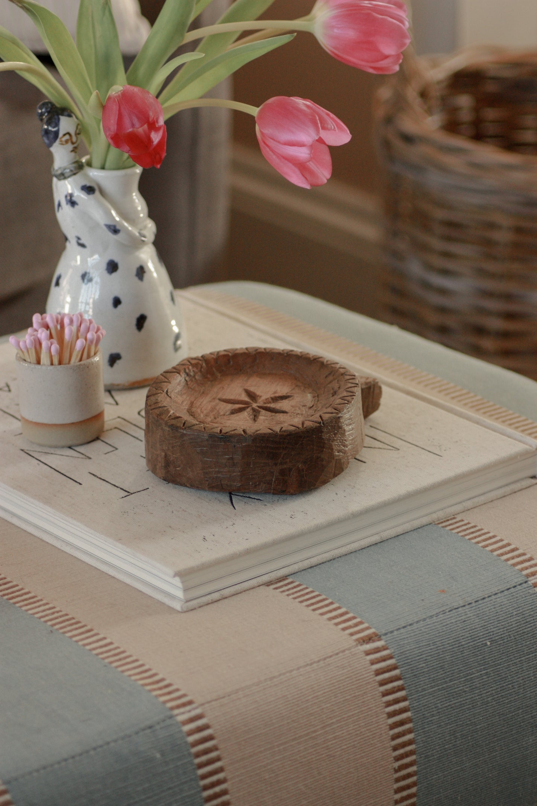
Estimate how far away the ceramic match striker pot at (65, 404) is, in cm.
172.4
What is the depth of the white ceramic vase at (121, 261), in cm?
179.9
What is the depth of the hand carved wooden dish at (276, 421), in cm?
167.3
